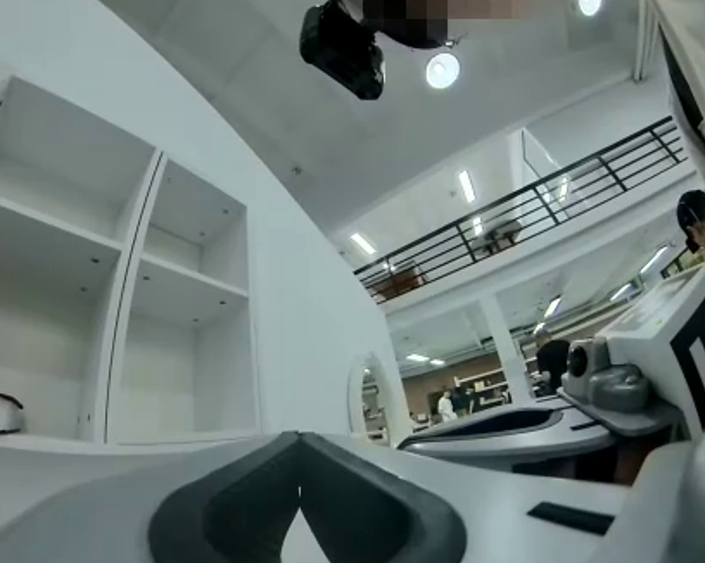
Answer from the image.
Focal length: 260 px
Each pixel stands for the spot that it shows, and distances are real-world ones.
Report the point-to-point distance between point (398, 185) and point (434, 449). Roughly 4834 mm
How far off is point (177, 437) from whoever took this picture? Roughly 290 mm
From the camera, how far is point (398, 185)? Roughly 4556 mm
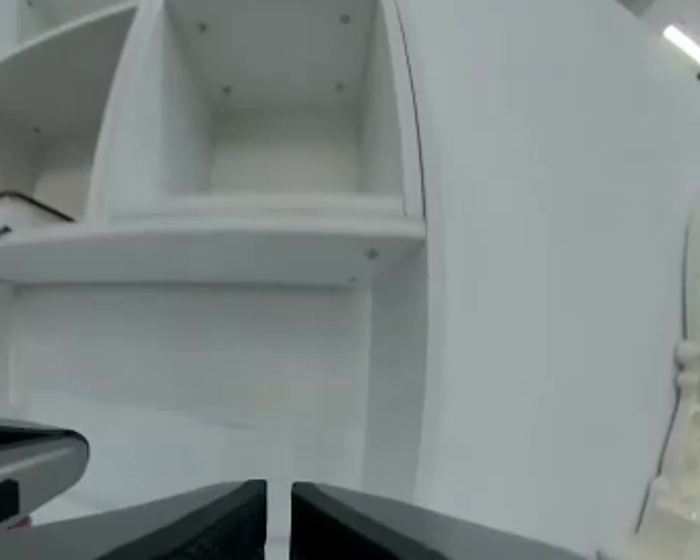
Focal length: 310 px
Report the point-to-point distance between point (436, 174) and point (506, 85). Roughly 514 mm
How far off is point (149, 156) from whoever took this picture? Roughly 299 mm
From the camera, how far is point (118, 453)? Roughly 390 mm
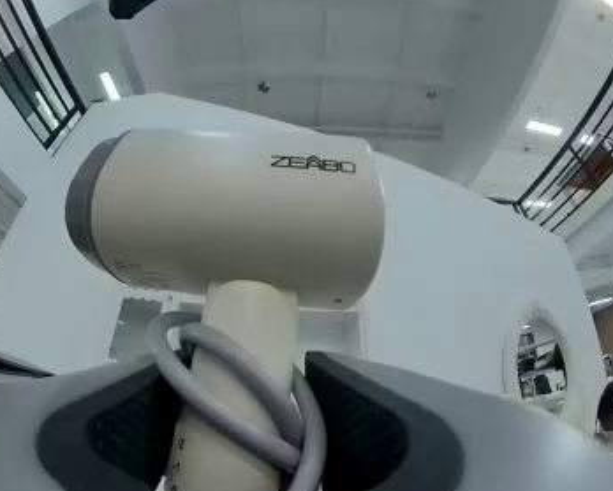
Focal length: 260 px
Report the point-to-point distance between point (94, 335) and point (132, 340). Roughly 387 mm
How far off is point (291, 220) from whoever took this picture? Roughly 92 mm
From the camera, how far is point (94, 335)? Roughly 987 mm
